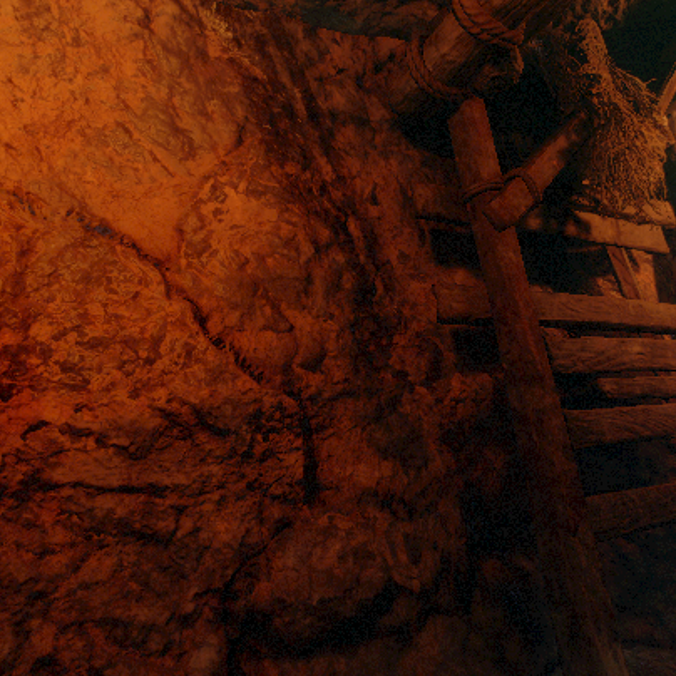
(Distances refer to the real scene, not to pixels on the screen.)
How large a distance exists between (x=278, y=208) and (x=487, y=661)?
2.83m

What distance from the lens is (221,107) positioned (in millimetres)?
3417

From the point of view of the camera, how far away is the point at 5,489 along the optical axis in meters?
2.32

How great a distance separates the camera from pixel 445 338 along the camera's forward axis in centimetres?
372

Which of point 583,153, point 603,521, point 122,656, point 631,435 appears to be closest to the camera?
point 122,656

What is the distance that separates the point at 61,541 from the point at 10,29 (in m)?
2.85

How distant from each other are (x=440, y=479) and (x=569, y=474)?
73 centimetres

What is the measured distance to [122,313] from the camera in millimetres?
2694

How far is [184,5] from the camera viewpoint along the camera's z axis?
349 centimetres

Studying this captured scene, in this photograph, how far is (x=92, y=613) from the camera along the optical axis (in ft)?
8.01

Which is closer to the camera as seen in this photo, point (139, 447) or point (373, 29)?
point (139, 447)

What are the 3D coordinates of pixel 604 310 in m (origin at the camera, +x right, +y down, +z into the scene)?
(1.92, -0.22, 4.05)

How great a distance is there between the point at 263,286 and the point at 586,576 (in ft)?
7.58

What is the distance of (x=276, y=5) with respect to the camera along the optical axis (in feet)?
12.1

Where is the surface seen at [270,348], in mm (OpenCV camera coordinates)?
(-392, 52, 2978)

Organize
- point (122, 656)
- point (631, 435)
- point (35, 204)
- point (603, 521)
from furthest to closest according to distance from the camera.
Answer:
1. point (631, 435)
2. point (603, 521)
3. point (35, 204)
4. point (122, 656)

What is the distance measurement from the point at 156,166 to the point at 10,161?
2.59ft

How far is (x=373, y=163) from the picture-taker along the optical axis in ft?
12.9

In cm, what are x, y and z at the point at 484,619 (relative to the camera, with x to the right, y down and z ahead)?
(80, 157, 317)

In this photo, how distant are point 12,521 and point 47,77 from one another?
8.03 feet

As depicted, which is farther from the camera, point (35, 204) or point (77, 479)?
point (35, 204)

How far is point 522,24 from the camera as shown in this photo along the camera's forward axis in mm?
3125

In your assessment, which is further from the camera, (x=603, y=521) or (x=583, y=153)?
(x=583, y=153)
